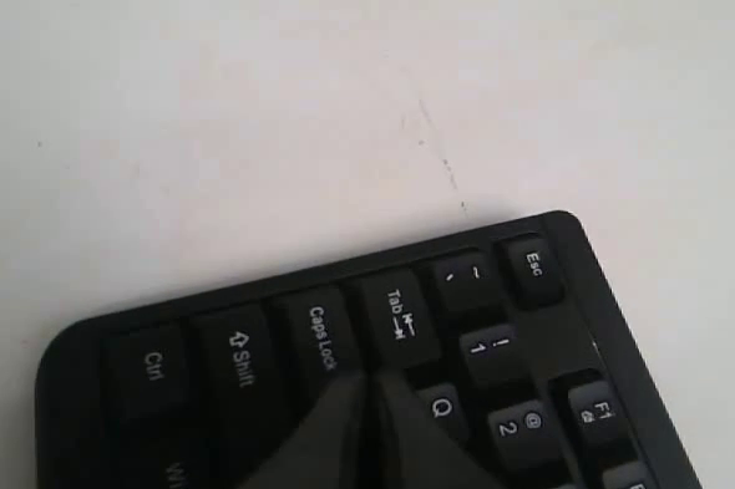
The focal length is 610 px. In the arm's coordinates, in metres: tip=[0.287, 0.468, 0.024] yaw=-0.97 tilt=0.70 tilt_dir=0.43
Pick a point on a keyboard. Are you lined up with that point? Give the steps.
Keyboard: pixel (166, 398)
Spot straight below the gripper: (340, 453)
Offset right in the picture ~ -0.041 m
Offset up in the picture ~ 0.010 m
Picture right, in the arm's axes = (cos(yaw), sin(yaw)) = (cos(-0.97), sin(-0.97)) = (0.565, -0.825)
Picture up, in the arm's axes = (-sin(yaw), cos(yaw)) = (0.825, 0.565)
Move = offset right * picture right + offset up * picture up = -0.041 * (0.565, -0.825) + 0.010 * (0.825, 0.565) = (-0.015, 0.039) m
Target = tip + move = (0.287, 0.468) + (-0.015, 0.039) = (0.272, 0.507) m
Distance to move = sqrt((-0.015)**2 + 0.039**2) = 0.042 m
Lined up (within 0.02 m)? 0.042 >= 0.02, so no
